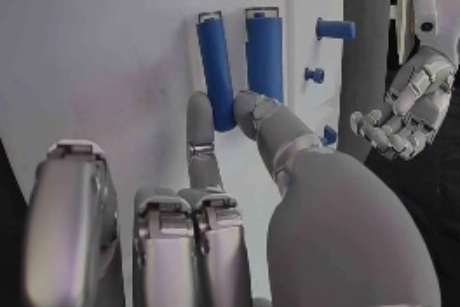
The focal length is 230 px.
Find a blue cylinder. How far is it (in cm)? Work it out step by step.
Pixel: (263, 51)
Endpoints: (246, 56), (281, 55)
Span in pixels = √((281 − 246)² + (56 − 55)²) = 35 px
True span ≈ 2.4 cm
Distance from the camera = focal length × true span / span in pixels = 230 × 2.4 / 35 = 15.8 cm
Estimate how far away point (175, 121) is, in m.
0.141
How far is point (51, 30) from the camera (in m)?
0.077
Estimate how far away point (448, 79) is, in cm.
26.2
